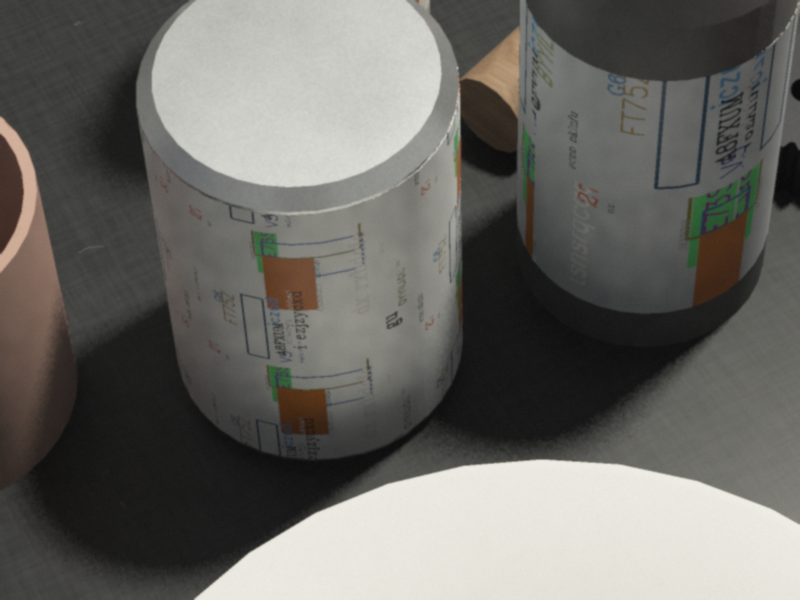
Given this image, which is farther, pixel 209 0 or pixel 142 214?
pixel 142 214

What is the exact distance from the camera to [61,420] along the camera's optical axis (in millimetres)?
685

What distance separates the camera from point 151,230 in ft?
2.38

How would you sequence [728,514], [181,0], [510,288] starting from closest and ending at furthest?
[728,514]
[510,288]
[181,0]

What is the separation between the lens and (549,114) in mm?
643

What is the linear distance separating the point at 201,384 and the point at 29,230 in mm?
68

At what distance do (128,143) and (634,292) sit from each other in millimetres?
154

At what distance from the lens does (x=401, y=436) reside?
680 mm

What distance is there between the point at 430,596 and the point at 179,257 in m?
0.10

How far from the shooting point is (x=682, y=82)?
0.61m

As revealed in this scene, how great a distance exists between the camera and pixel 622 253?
2.192ft

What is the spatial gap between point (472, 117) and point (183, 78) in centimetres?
14.1

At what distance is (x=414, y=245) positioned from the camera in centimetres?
62.2

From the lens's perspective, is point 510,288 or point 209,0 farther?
point 510,288

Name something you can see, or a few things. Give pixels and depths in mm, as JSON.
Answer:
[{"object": "can", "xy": [307, 216], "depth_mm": 595}]

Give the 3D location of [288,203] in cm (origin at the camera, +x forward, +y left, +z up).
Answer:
(59.4, 2.5, 2.1)

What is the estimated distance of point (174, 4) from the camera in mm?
774

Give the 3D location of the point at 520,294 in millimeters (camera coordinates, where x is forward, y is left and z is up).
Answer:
(710, -32, 1)
